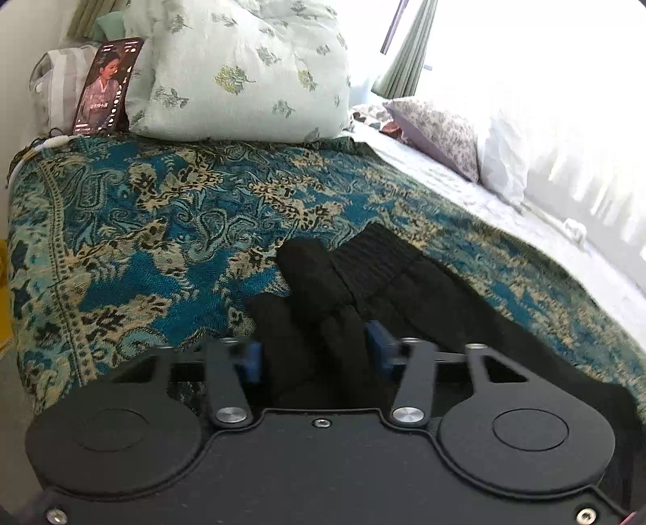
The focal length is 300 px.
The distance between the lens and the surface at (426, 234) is 351 mm.
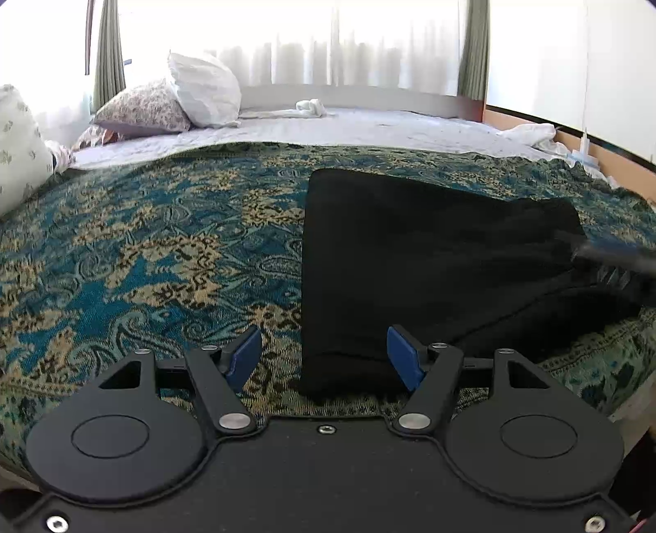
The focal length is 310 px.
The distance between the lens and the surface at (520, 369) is 76 mm.
